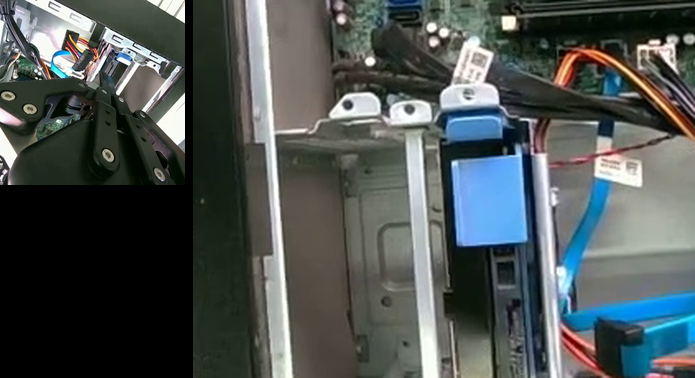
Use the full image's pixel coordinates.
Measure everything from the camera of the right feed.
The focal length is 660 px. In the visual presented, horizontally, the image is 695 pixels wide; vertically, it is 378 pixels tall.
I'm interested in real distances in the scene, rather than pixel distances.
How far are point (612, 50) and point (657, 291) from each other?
0.13 meters

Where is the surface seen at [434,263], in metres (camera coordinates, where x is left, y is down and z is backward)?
(0.003, 0.023, -0.206)

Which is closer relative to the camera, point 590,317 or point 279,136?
point 279,136

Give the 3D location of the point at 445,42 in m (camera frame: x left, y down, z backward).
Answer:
(-0.001, -0.074, -0.334)

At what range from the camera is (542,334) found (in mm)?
205

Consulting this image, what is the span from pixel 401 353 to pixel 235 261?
0.602 ft

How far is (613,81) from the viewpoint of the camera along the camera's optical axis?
0.29m

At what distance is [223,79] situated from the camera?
7.30 inches

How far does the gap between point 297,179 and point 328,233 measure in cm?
4.8

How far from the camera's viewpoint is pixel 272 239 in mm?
192

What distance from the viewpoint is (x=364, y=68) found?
329 mm

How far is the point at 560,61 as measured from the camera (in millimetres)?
299

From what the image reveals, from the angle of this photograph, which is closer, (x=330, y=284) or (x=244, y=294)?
(x=244, y=294)

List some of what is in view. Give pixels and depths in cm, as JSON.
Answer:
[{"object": "disk", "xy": [495, 334], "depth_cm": 20.1}]

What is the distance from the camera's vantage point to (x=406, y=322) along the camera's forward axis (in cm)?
35.4

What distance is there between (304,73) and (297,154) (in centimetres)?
3.8

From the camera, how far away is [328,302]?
30.8cm

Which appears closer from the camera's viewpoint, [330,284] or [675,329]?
[675,329]
